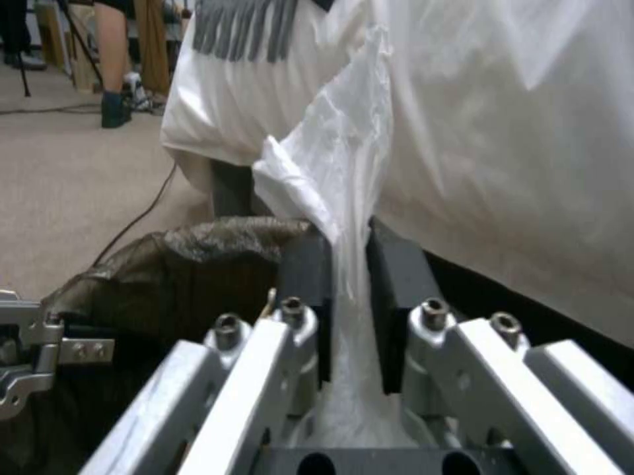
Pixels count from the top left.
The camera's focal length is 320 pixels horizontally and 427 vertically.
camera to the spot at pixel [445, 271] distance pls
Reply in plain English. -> About 38.9 cm.
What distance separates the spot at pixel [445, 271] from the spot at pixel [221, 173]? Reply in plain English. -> Just about 55.3 cm.
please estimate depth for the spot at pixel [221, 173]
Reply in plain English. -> 76.2 cm from the camera.
